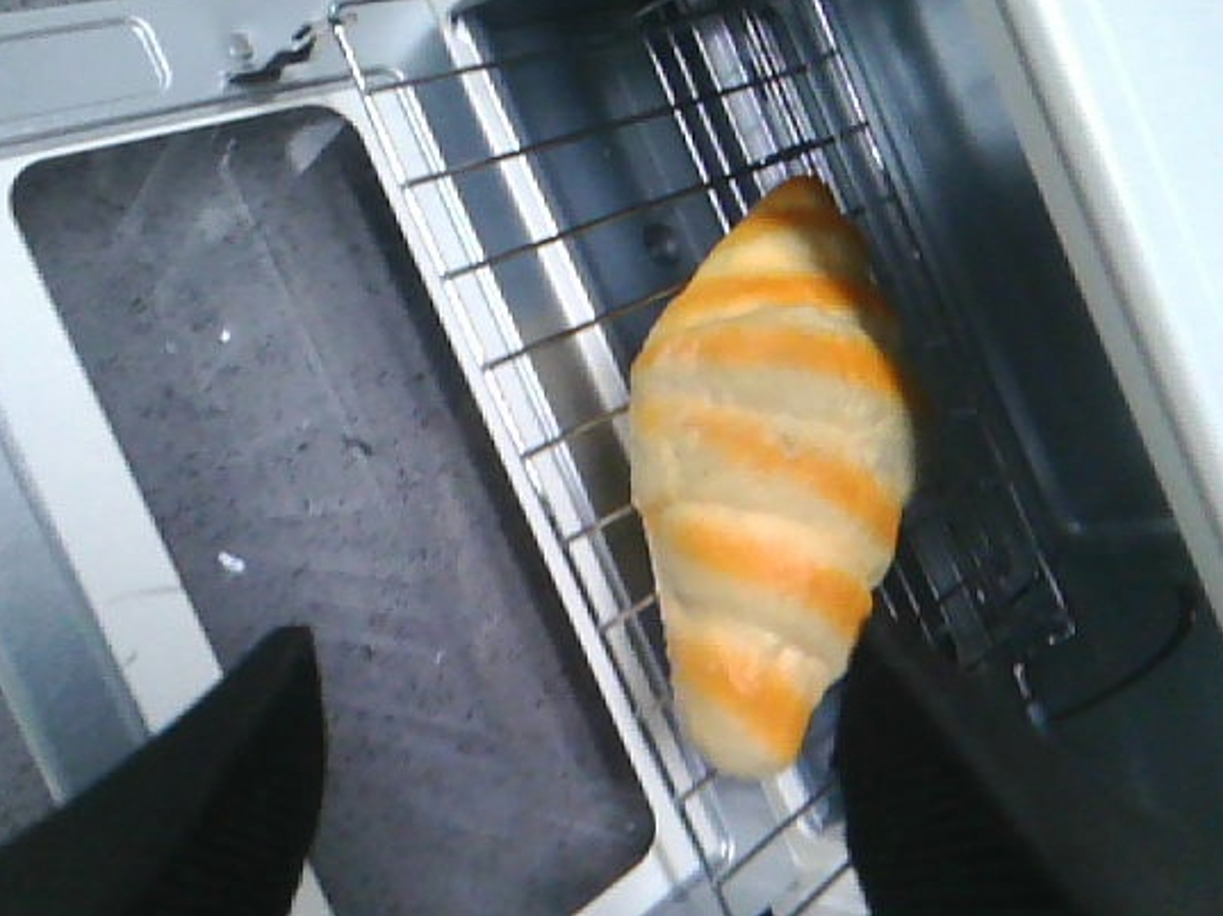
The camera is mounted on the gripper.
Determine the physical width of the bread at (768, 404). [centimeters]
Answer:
Just about 7.0 cm.
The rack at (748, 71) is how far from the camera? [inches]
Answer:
Its depth is about 15.2 in.
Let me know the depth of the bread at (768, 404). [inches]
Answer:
Estimated at 10.3 in.
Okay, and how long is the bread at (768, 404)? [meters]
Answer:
close to 0.123 m
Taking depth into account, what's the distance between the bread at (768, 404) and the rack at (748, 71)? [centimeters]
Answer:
roughly 17.1 cm
